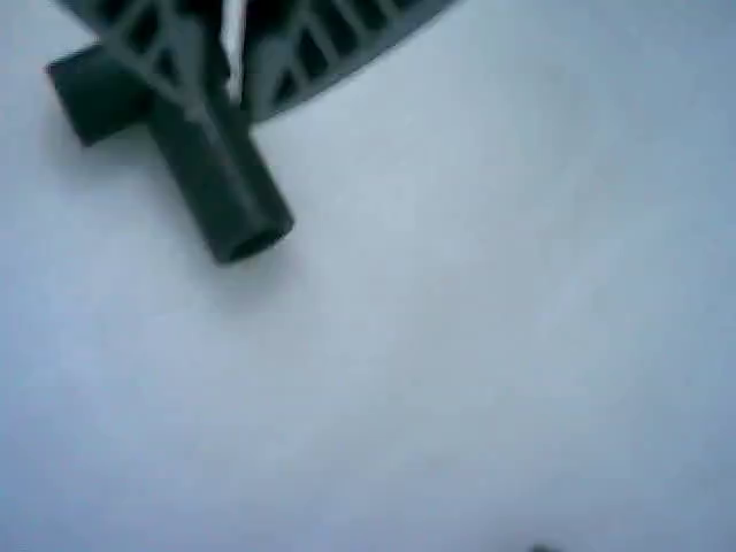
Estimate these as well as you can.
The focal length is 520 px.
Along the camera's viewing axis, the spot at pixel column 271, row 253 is 25 centimetres out.
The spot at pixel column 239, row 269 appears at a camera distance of 25 centimetres.
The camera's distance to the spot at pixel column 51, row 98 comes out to 23 centimetres.
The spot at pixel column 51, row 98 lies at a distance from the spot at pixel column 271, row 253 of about 12 centimetres.
